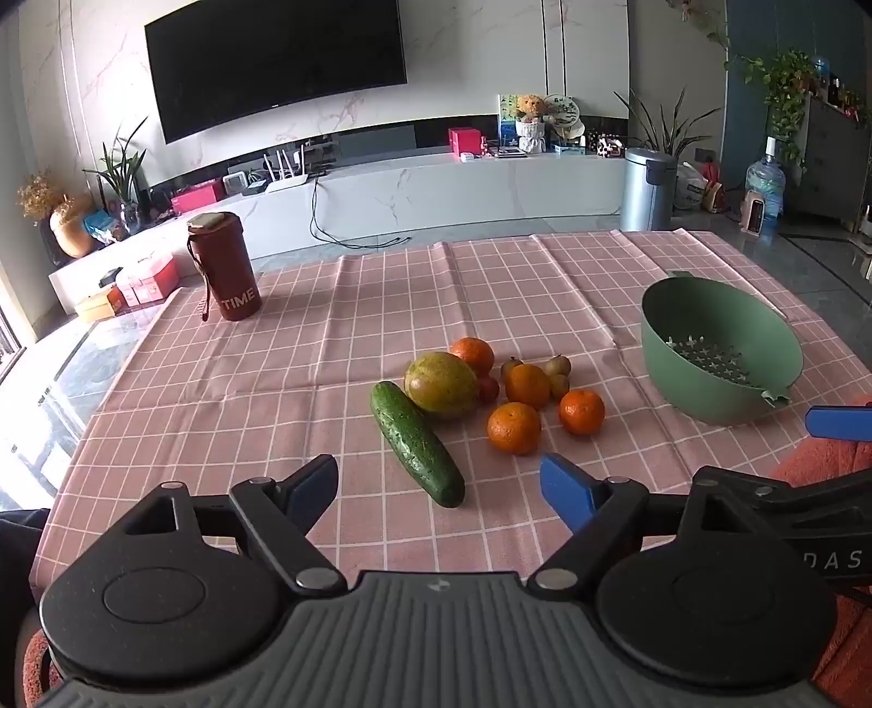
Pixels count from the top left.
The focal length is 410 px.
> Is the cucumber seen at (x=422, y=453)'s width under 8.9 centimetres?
Yes.
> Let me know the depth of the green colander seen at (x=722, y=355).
42 centimetres.
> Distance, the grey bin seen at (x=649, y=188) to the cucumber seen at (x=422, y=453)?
168 centimetres.
